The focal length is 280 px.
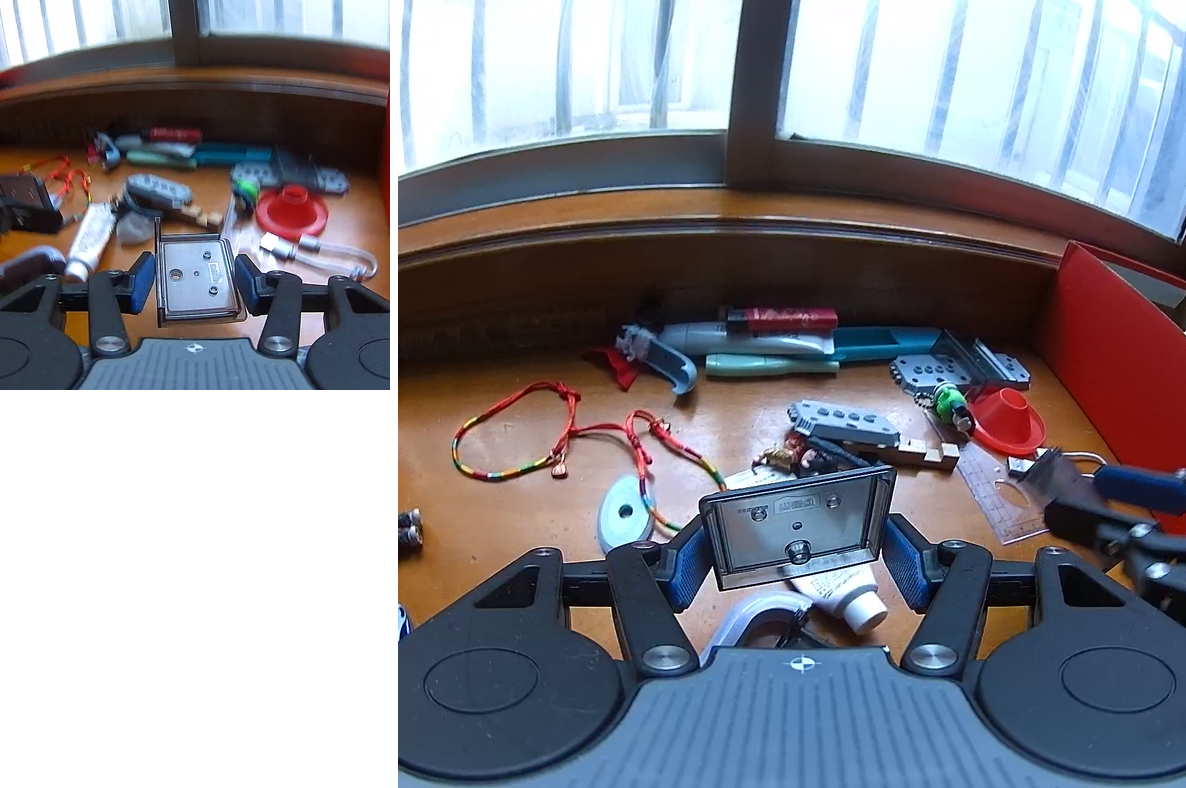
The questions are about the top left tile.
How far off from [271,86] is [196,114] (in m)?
0.104

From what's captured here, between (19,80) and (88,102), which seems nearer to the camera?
(88,102)

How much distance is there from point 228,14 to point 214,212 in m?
0.427

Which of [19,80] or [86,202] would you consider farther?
[19,80]

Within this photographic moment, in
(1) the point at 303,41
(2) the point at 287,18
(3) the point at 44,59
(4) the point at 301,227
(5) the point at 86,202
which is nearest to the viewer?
(4) the point at 301,227

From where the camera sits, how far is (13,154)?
0.458 meters

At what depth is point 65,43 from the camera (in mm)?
619

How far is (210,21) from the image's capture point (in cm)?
40.6

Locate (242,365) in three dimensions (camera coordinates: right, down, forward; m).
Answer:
(0.010, 0.035, 0.051)

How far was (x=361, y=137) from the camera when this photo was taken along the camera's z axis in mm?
303

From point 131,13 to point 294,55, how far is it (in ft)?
1.269

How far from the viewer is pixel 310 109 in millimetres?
310

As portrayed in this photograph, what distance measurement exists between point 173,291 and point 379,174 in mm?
288

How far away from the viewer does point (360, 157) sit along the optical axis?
0.318 metres

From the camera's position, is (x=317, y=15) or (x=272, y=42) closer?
(x=272, y=42)

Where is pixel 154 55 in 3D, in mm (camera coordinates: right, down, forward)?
(-73, -249, 467)

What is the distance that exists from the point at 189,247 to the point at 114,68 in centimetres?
47.8

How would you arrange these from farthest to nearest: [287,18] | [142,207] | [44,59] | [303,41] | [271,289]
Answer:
1. [44,59]
2. [287,18]
3. [303,41]
4. [142,207]
5. [271,289]

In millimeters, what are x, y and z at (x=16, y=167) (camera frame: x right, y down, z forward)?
(-296, -44, 406)

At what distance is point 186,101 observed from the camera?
0.356 metres

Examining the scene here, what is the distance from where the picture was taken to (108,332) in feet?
0.201

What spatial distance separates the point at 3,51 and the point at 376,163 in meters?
1.009

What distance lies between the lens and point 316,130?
321 millimetres
